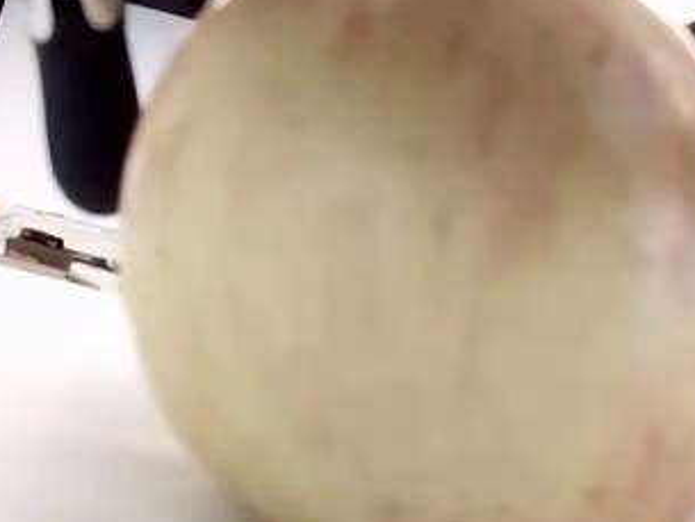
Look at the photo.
### Estimate depth: the apple located at (x=447, y=261). Give it in cm. Number only.
7.1

### Tell me the distance from the viewpoint to pixel (x=146, y=188). Give it in cm. Number only.
8.4

### What is the depth value of pixel (x=527, y=233)? Give it in cm. Number only.
7.0

### Checking: how far is pixel (x=172, y=131) from my camera right now? Give it in cm. Number only.
8.2

### Distance of pixel (x=470, y=42) from the lens? Give it in cm. Number only.
7.3

### I need the actual distance from pixel (x=146, y=188) to the apple located at (x=447, y=261), not the on-screen one. Give it in cm. Number only.
2.9

